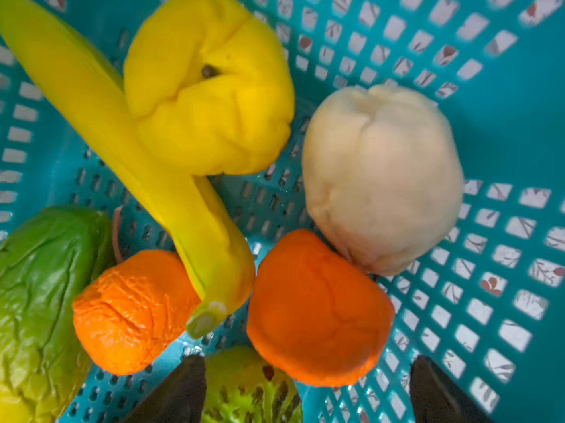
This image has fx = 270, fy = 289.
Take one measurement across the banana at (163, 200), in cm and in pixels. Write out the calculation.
Actual size ≈ 14.4 cm
Edge pixels: (39, 5), (233, 311)
Size in pixels = √((233 − 39)² + (311 − 5)²) = 362 px
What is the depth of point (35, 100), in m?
0.13
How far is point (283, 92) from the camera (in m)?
0.10
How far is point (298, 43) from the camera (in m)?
0.12
